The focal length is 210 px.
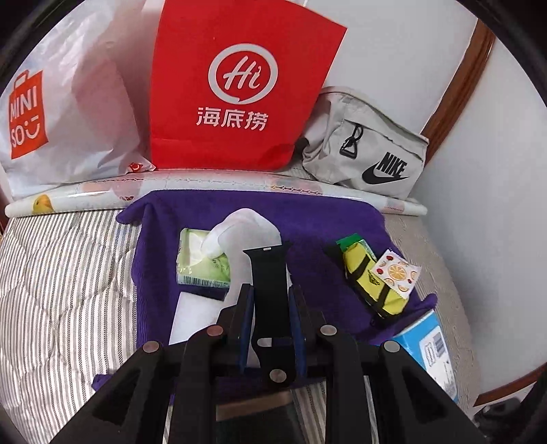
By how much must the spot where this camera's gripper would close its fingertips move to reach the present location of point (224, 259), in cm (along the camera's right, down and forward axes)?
(-4.4, -1.4, 6.8)

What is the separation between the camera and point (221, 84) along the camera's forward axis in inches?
7.88

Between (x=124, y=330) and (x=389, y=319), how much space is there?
28.6 centimetres

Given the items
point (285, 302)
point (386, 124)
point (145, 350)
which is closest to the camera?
point (145, 350)

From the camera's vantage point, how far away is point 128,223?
7.77 inches

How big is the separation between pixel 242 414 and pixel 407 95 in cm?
67.2

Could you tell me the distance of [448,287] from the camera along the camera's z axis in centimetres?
35.1

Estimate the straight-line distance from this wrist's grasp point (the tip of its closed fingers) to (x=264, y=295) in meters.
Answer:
0.01

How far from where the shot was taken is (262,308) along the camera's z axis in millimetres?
118

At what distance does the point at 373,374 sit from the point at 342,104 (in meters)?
0.36

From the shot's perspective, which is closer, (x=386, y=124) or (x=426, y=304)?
(x=426, y=304)

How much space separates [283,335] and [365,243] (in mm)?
245

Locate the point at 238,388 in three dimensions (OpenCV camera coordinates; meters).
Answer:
(-0.022, 0.106, 0.119)

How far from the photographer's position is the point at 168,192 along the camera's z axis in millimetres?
208

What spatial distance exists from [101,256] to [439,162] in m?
0.83

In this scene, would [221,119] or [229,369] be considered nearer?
[229,369]

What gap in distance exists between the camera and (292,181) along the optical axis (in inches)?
11.48

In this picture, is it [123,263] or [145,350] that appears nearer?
[145,350]

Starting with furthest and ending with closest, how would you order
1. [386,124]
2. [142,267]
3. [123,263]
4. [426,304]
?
[386,124] > [426,304] > [123,263] > [142,267]

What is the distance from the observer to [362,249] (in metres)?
0.26

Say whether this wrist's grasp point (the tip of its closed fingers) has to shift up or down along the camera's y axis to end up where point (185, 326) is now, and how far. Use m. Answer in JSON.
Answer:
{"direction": "down", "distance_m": 0.031}

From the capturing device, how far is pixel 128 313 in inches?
6.23

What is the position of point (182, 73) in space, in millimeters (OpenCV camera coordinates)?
(-102, -191, 173)

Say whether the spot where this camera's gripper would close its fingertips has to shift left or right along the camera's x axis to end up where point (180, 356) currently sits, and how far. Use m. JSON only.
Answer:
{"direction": "left", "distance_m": 0.035}

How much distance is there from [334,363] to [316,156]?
0.35 metres

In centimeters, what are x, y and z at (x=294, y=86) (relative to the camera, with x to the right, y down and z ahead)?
(3.2, -19.9, 22.5)

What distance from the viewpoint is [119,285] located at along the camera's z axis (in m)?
0.17
